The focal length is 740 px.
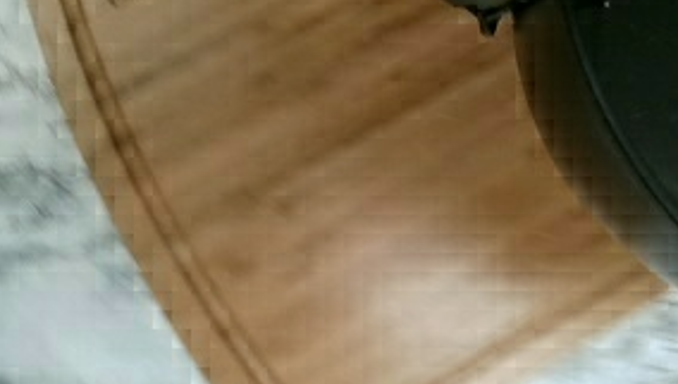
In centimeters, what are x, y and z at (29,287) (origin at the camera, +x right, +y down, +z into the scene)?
(-14.5, 4.4, 36.0)

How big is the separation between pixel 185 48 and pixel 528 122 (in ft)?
0.543

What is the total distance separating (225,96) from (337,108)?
0.053m

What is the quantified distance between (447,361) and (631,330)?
0.091 meters

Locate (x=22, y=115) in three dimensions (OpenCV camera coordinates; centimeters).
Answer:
(-15.3, -3.7, 36.7)

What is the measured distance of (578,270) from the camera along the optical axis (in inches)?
13.22

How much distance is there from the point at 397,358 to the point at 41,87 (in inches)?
8.48

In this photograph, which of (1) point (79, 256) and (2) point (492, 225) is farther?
(1) point (79, 256)

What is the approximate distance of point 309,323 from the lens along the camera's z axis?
0.336 m

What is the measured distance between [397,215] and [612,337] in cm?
11.8

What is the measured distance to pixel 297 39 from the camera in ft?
1.138

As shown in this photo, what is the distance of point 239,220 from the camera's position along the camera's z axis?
34.0 cm

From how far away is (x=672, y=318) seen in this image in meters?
0.346

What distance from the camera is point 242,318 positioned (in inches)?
13.29

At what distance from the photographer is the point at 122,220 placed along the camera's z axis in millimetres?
343

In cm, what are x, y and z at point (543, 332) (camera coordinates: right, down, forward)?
(9.3, 6.4, 33.4)

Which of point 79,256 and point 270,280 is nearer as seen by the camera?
point 270,280

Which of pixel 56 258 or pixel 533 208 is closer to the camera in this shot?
pixel 533 208

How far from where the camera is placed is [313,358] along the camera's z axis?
0.335 m

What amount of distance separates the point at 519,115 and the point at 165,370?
20.3cm

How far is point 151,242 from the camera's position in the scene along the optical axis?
0.342 m
